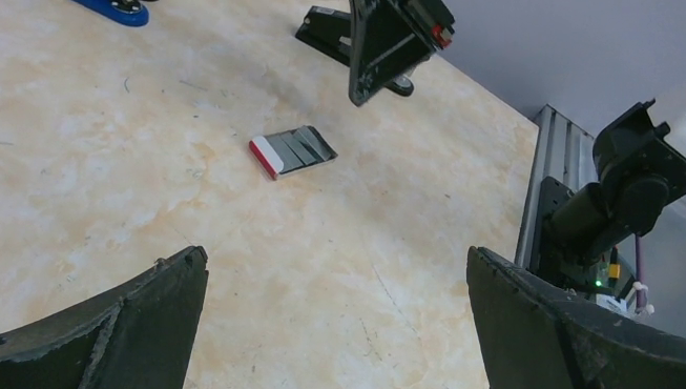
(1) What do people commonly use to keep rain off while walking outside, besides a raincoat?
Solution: An umbrella
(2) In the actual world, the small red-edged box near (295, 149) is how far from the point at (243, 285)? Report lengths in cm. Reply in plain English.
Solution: ~13.8 cm
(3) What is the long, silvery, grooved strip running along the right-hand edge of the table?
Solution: It is a metal rail or bar.
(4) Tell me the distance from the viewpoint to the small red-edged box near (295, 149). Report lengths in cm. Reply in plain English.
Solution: Around 38.8 cm.
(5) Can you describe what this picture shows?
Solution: A gripper's two dark fingers reach over a beige table holding a few small objects, with black mechanical equipment at the top and right.
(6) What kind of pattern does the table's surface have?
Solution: It has a mottled, stone-like pattern with faint scratches and dark marks.
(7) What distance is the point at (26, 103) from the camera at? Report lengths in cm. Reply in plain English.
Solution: It's about 30.7 cm away.
